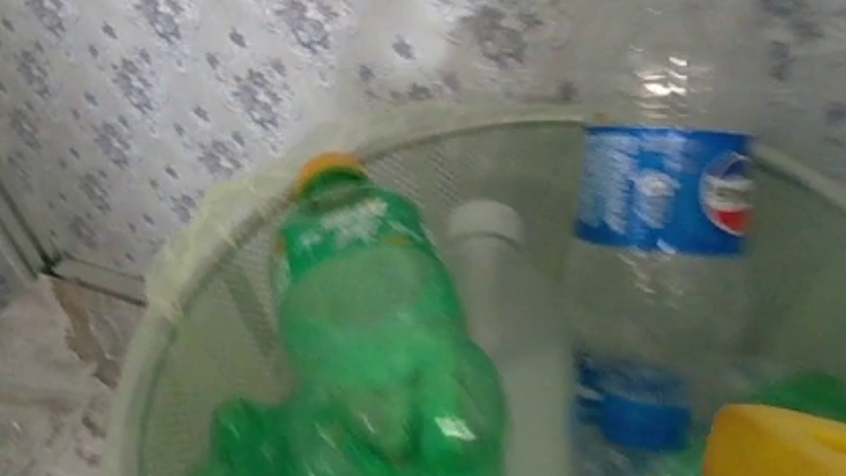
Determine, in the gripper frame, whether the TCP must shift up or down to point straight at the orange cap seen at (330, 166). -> down
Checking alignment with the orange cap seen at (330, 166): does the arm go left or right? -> right
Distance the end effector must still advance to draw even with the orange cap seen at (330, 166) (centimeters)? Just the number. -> 23
